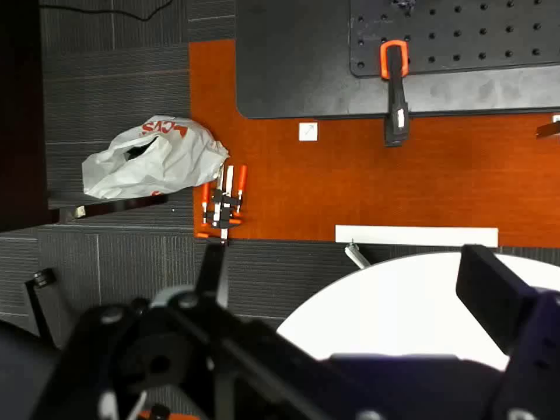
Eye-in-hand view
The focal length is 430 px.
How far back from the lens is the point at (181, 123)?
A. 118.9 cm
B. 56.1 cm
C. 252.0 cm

A. 118.9 cm

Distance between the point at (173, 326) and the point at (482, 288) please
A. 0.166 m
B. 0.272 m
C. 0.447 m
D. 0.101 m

D. 0.101 m

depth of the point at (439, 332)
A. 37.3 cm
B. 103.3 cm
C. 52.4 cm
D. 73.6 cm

C. 52.4 cm

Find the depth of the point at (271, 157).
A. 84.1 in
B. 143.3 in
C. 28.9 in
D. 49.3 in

D. 49.3 in

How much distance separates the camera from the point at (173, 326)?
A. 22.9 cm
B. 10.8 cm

B. 10.8 cm

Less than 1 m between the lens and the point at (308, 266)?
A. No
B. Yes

A. No

